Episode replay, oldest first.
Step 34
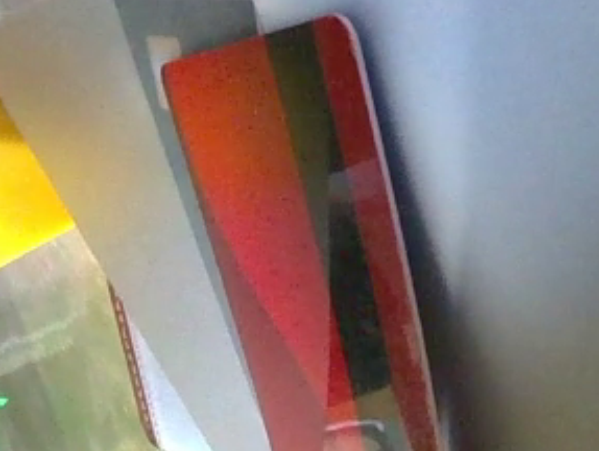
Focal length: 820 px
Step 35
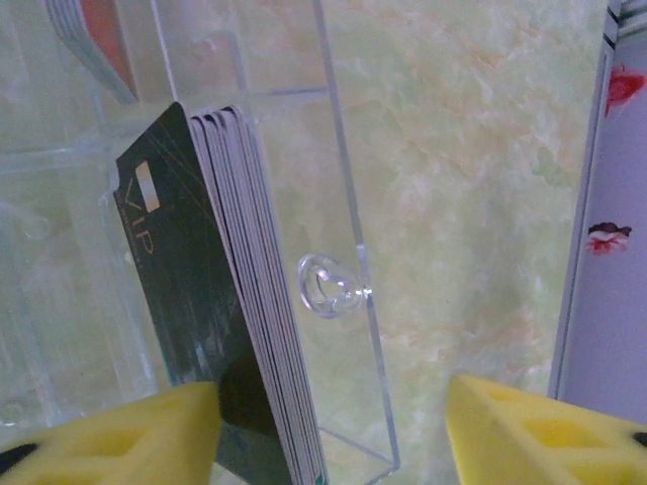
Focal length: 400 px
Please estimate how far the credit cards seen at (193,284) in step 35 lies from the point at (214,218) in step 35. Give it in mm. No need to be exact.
22 mm
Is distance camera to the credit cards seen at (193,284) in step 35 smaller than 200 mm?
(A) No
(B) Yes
(B) Yes
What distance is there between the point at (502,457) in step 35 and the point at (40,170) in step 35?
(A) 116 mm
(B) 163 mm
(B) 163 mm
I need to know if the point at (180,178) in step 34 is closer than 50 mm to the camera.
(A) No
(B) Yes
(A) No
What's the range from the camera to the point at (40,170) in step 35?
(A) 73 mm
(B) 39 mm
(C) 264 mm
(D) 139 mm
(D) 139 mm
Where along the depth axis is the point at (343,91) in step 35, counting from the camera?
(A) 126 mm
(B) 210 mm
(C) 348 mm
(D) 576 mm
(B) 210 mm
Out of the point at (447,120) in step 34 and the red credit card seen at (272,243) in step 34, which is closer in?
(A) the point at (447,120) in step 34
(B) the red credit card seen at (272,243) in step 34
(A) the point at (447,120) in step 34
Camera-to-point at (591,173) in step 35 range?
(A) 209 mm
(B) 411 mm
(B) 411 mm
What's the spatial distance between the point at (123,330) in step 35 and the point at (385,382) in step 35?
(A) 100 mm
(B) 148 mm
(B) 148 mm
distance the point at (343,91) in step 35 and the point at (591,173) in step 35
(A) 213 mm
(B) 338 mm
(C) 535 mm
(B) 338 mm
